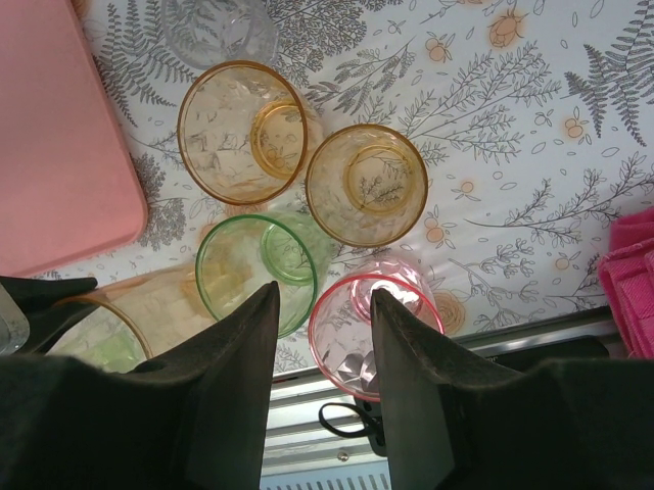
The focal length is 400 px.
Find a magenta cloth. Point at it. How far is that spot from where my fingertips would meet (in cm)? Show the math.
Where the fingertips would meet: pixel (324, 295), depth ≈ 14.9 cm
Magenta cloth: pixel (634, 276), depth ≈ 23.7 cm
Ahead = object depth - fingertip depth = 23.7 - 14.9 = 8.8 cm
Right of the fingertips ≈ 18.3 cm
Down from the fingertips ≈ 0.0 cm
Straight-line distance = √(ahead² + right² + down²) = √(8.8² + 18.3² + 0.0²) = 20.3 cm
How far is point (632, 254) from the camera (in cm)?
24.1
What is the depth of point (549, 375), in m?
0.035
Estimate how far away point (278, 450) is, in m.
0.392
